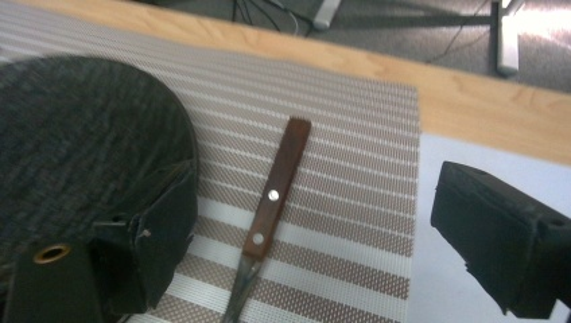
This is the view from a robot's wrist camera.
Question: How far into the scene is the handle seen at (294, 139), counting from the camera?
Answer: 19.5 cm

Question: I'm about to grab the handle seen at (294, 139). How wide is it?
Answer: 1.4 cm

